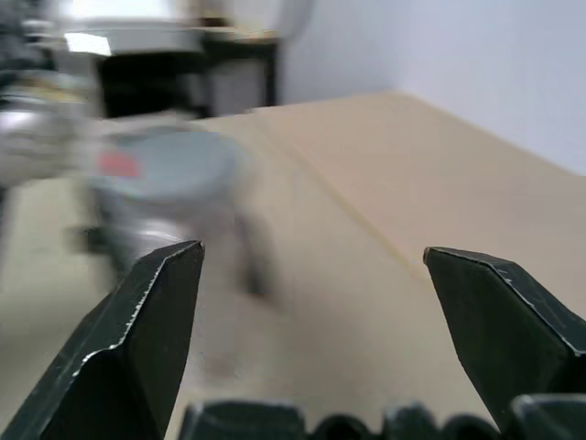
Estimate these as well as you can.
nearer of the surface at 539,345 and the surface at 106,82: the surface at 539,345
the surface at 146,34 camera depth: 142 mm
farther item, the surface at 352,201 vs the surface at 506,301: the surface at 352,201
camera range to the surface at 493,280: 72 mm
distance from camera to the surface at 541,346: 61 mm
